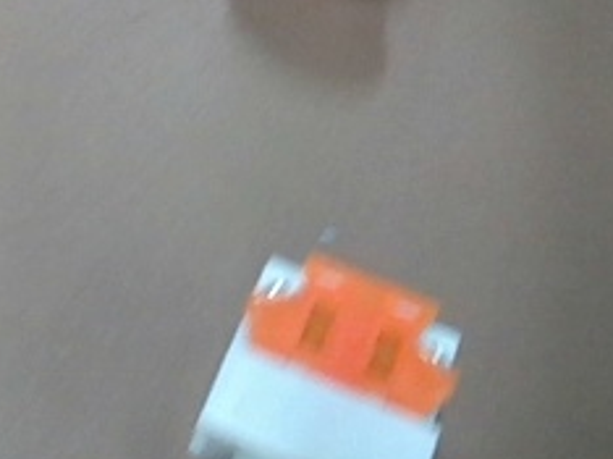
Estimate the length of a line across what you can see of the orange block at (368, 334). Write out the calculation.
True size ≈ 3.3 cm
Endpoints: (269, 293), (448, 368)
Apparent size = √((448 - 269)² + (368 - 293)²) = 194 px
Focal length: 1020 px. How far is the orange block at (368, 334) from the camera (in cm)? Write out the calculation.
Distance from the camera = focal length · true size / apparent size = 1020 · 3.3 / 194 = 17.4 cm
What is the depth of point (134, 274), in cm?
20.3
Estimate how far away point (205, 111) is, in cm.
22.2
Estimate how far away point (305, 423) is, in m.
0.167
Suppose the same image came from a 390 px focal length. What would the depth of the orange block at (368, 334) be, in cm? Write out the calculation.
Distance from the camera = focal length · true size / apparent size = 390 · 3.3 / 194 = 6.6 cm
